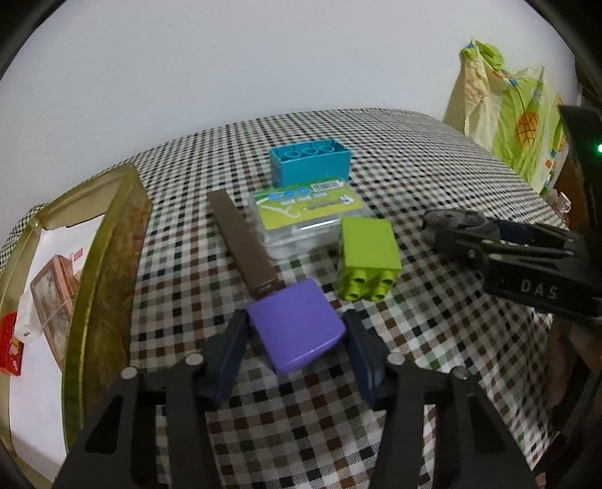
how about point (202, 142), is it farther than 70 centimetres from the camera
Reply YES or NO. NO
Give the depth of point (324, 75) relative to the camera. around 34.6 centimetres
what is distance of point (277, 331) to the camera around 10.6 centimetres
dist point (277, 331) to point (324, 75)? around 45.6 centimetres
